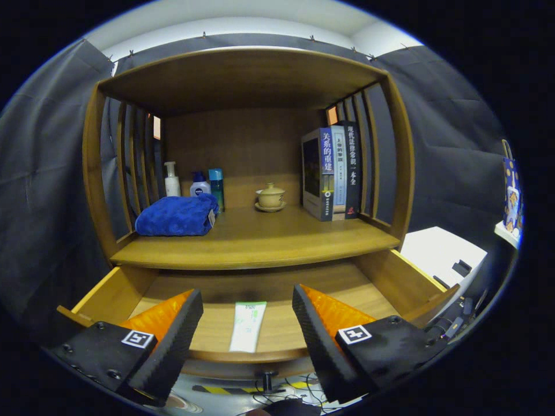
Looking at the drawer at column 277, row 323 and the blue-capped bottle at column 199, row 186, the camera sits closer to the drawer.
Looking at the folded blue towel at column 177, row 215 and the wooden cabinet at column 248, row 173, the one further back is the wooden cabinet.
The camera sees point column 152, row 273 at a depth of 37.1 centimeters.
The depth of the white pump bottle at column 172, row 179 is 57.2 centimeters.
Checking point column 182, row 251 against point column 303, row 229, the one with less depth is point column 182, row 251.
